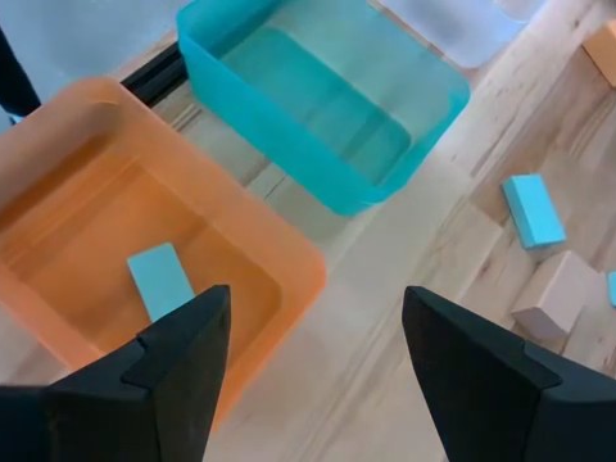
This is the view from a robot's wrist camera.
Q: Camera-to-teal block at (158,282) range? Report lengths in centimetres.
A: Around 25.3 cm.
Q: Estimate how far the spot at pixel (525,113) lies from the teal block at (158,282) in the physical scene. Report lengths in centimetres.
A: Roughly 36.6 cm in a straight line.
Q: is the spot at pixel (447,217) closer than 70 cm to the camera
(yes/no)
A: Yes
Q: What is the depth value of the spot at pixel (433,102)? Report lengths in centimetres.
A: The depth is 33.8 cm.
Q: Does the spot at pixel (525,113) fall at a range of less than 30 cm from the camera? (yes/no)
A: No
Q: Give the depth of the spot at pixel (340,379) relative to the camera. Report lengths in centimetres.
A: Looks like 27.7 cm.
